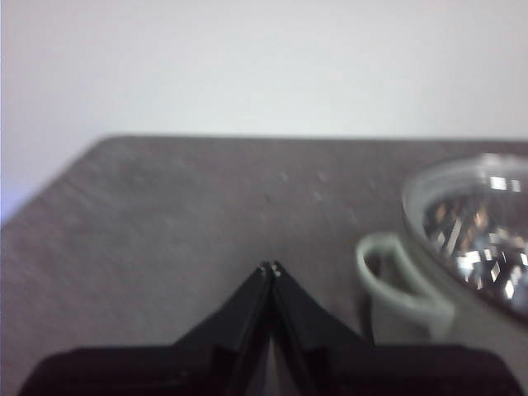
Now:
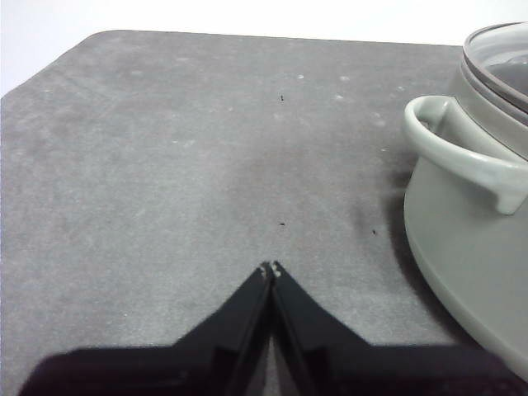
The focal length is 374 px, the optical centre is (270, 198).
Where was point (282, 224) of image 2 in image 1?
hidden
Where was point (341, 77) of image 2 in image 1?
[321, 176]
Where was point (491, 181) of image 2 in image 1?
[421, 318]
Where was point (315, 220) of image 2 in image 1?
hidden
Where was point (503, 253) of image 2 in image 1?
hidden
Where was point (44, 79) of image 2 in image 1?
[54, 189]
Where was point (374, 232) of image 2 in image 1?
hidden
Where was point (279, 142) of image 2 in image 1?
[265, 245]
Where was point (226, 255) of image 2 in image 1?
hidden
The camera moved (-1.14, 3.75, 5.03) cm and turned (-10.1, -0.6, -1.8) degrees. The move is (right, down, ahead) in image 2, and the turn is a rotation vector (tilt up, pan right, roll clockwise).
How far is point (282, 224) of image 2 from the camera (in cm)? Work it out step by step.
In image 1: hidden, so can't triangulate
Depth by eye ≈ 30.1 cm
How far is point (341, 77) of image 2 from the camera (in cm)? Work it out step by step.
In image 1: (321, 176)
Lens distortion: small
Corrected for the turn = (321, 176) rotated by (10.1, 0.6, 1.8) degrees = (328, 110)
Disparity in y = 110 - 77 = 33 px
Pixels from centre = 110 - 198 = -88 px
Depth = (focal length × move down - pixels from centre × move ahead) / disparity = (374 × 3.75 - (-88) × 5.03) / 33 = (1402.5 - (-442.64)) / 33 = 1845.14 / 33 = 55.9 cm
